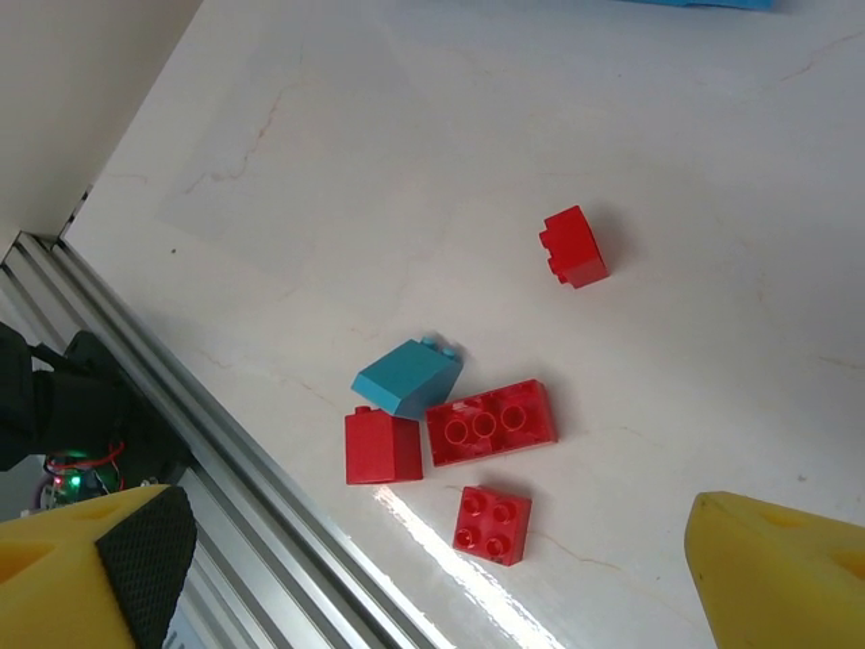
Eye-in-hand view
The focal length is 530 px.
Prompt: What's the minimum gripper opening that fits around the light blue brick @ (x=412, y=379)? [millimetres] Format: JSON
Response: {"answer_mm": 45}

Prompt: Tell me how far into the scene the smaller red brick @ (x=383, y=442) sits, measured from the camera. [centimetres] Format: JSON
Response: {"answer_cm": 28.8}

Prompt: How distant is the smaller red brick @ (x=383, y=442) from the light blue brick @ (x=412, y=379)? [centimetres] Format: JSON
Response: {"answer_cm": 3.8}

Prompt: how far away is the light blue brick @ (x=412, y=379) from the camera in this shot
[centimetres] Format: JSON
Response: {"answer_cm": 28.5}

